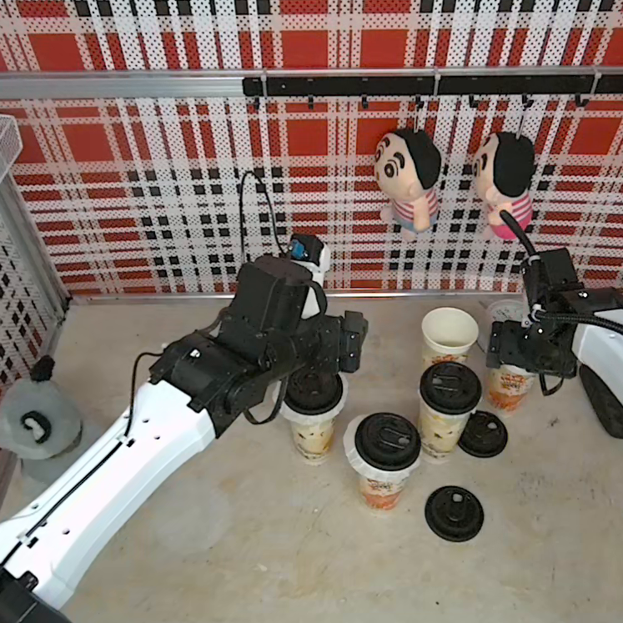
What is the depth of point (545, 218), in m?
1.159
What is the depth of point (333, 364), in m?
0.666
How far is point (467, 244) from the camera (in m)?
1.211
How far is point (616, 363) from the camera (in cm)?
62.0
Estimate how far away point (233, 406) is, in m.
0.523
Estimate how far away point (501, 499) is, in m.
0.971
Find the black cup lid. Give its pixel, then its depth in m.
(315, 389), 0.863 m
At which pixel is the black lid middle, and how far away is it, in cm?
(386, 439), 81.1 cm
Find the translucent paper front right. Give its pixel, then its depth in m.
(358, 460), 0.809 m
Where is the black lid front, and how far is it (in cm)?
(454, 514), 92.6 cm
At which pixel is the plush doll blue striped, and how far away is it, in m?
(406, 174), 0.933 m
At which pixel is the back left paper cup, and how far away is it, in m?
(446, 331), 0.977 m
